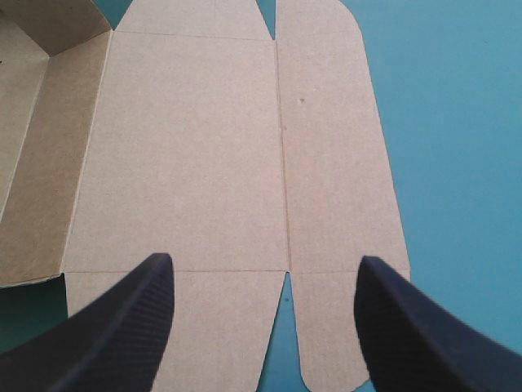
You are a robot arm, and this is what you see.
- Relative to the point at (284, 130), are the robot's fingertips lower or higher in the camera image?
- Lower.
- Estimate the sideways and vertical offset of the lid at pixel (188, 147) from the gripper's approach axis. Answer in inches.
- Left by 2.9 in and down by 1.6 in.
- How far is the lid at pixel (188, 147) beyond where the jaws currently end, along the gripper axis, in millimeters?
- About 283 mm.
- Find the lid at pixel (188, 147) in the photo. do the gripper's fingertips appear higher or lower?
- Lower.
